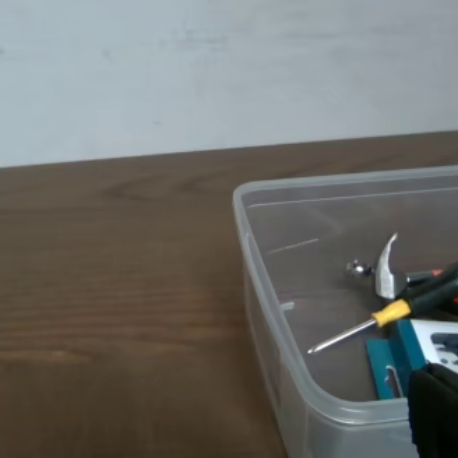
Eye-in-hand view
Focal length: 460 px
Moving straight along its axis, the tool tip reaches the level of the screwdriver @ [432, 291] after 19 centimeters.
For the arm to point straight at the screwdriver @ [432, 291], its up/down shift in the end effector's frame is 10 centimeters down.
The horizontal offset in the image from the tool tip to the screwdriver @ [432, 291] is 17 centimeters right.
